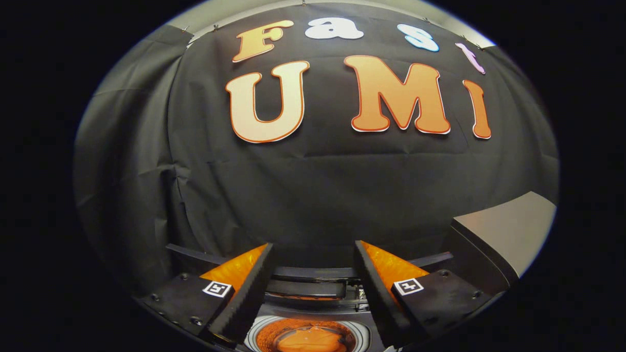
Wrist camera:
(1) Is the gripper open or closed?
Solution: Open
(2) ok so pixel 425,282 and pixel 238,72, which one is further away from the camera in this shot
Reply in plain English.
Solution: I'd go with pixel 238,72.
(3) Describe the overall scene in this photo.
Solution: A fisheye view looks past a pair of black and orange gripper fingers toward a dark fabric backdrop. Large decorative letters on the backdrop spell "Fast UMI". A pale grey surface sits at the right, and a round orange-brown shape is partly visible at the bottom.
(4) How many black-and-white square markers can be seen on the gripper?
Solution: Two
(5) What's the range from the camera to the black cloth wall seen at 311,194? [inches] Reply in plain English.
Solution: It's roughly 23.0 in from the lens.
